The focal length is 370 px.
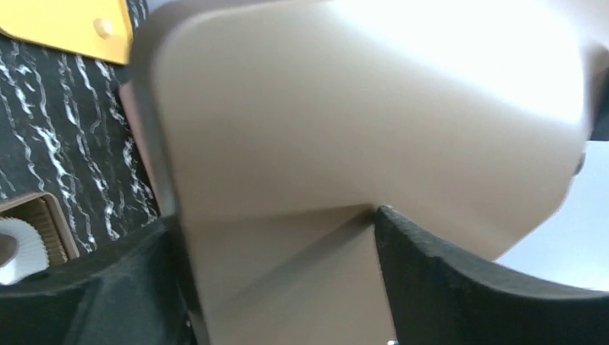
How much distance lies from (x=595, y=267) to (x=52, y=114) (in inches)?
45.19

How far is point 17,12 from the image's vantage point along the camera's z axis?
41.0 centimetres

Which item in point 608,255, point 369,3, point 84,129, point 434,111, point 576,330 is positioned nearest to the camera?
point 576,330

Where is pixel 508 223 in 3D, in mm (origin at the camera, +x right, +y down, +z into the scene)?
(119, 30, 218)

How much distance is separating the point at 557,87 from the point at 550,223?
80.8cm

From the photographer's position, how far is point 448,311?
0.077m

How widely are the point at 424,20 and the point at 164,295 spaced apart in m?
0.118

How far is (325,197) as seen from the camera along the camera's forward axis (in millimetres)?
116

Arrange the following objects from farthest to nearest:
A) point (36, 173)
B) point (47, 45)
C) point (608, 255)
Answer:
point (608, 255) > point (47, 45) > point (36, 173)

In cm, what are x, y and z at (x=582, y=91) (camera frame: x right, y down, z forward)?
(17.8, -5.2, 23.8)

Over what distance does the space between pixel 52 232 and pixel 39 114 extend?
159mm

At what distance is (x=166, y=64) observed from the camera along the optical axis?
0.243ft

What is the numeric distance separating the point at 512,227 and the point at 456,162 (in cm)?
9.4

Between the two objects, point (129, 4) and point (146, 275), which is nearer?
point (146, 275)

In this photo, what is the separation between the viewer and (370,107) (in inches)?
4.61

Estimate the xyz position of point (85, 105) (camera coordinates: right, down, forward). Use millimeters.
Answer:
(-312, -95, 504)

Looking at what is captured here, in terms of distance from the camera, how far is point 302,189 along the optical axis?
109mm

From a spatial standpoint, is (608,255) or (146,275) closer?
(146,275)

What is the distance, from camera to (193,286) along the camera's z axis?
10.1 cm

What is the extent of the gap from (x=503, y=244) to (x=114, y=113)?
0.567 metres

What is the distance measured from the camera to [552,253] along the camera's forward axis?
89.3cm

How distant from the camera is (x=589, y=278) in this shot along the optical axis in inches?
35.63

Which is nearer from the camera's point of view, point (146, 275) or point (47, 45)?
point (146, 275)
